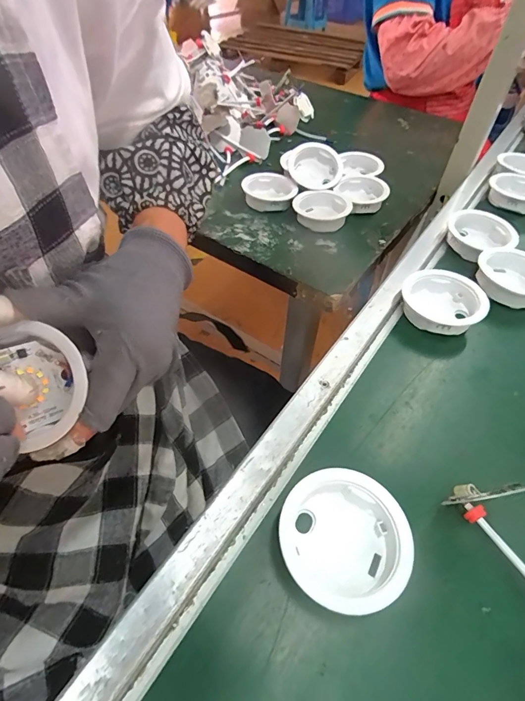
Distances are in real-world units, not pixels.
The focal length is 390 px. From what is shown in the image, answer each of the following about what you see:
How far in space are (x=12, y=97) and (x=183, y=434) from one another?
0.28 metres

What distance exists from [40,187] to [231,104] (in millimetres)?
586

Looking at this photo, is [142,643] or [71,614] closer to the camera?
[142,643]

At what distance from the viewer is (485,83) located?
0.46 m

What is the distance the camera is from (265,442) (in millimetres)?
261

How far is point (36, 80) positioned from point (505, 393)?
0.37 meters

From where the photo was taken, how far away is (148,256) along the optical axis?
26.0 cm

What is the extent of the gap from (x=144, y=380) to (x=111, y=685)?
14.7 centimetres

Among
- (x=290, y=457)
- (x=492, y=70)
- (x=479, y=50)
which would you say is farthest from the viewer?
(x=479, y=50)

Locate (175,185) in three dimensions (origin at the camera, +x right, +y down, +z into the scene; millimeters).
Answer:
(-68, -128, 303)

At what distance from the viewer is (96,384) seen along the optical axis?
21.7 centimetres

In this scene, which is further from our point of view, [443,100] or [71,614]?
[443,100]

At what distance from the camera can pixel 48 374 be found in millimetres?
224

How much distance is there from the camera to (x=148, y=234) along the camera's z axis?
0.882 ft

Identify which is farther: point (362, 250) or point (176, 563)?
point (362, 250)

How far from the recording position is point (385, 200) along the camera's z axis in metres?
0.52

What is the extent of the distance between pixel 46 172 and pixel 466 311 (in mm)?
348

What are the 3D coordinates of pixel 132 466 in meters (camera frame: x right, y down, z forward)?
(-0.115, 0.102, 0.346)

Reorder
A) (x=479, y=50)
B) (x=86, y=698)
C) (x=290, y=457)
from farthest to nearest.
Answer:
(x=479, y=50) > (x=290, y=457) > (x=86, y=698)

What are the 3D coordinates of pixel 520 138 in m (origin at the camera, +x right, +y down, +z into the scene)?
(0.446, -0.366, 0.674)

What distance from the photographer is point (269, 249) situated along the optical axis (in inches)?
18.25

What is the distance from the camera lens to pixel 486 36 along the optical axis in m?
0.77

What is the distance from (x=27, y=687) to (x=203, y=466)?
0.678ft
